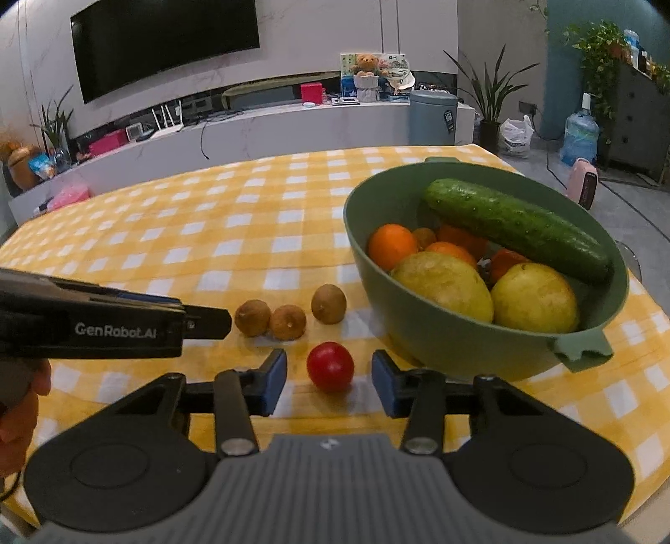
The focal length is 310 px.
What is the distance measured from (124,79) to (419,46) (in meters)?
1.77

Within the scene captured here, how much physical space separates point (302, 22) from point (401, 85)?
0.68m

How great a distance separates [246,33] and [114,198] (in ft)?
4.56

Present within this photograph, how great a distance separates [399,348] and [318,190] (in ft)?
0.86

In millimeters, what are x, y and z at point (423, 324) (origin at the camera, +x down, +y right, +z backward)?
(18, 41, -137)

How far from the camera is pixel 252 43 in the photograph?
1.28 meters

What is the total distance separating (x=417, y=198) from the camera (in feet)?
0.84

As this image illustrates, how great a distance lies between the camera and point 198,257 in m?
0.30

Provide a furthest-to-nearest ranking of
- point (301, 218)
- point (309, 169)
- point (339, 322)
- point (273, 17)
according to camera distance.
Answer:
point (273, 17)
point (309, 169)
point (301, 218)
point (339, 322)

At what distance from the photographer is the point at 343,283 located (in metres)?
0.26

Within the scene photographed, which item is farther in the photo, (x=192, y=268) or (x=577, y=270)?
(x=192, y=268)

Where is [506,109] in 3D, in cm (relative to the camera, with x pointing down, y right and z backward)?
(-119.9, 119.8, -166.3)

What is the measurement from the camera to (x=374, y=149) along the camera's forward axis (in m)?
0.52

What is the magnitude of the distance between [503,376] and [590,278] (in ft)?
0.31

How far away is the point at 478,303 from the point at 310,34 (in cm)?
184.3

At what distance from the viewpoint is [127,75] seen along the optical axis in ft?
4.08

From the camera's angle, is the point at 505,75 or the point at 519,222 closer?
the point at 519,222

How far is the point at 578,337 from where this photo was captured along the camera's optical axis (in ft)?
0.33

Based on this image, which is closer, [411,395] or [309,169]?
[411,395]

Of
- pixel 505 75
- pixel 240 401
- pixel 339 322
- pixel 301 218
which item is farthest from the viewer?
pixel 505 75

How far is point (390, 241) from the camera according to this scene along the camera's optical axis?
21.4 cm

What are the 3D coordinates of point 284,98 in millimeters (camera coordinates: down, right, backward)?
(-1105, -282, -1626)

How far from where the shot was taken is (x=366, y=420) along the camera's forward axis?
0.554 feet
